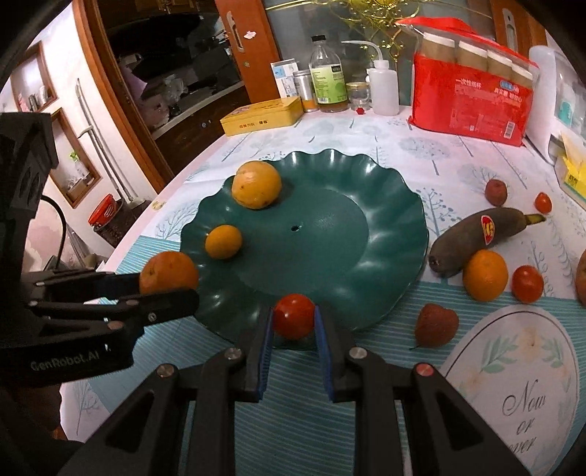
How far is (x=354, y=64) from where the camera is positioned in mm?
379

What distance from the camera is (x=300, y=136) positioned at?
1.243 feet

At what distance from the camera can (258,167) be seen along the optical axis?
0.22 meters

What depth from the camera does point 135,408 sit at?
0.147 ft

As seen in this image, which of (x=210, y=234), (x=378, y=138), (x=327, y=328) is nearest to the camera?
(x=327, y=328)

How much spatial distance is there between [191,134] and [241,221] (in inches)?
51.34

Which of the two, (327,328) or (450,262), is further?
(450,262)

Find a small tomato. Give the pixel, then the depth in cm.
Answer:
(294, 316), 12.1 cm

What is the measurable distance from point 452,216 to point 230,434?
24.9 centimetres

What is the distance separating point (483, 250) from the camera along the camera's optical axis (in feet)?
0.41

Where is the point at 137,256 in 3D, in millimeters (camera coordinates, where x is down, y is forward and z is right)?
(7, 267, -227)

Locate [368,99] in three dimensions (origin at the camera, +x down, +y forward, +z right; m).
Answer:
(-0.347, 0.401, 0.169)

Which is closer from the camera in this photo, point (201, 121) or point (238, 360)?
point (238, 360)

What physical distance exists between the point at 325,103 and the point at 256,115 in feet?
0.52

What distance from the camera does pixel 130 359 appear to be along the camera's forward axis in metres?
0.06

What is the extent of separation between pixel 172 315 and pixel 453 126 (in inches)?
18.88

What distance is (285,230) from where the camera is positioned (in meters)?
0.22

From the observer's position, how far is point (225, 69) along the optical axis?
1392mm
